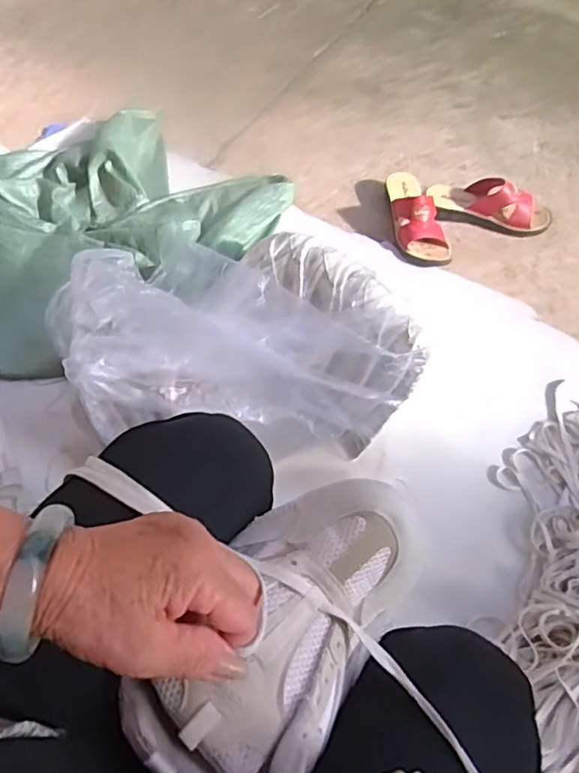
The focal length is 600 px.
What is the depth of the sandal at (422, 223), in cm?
112.6
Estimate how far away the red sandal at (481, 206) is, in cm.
115.2
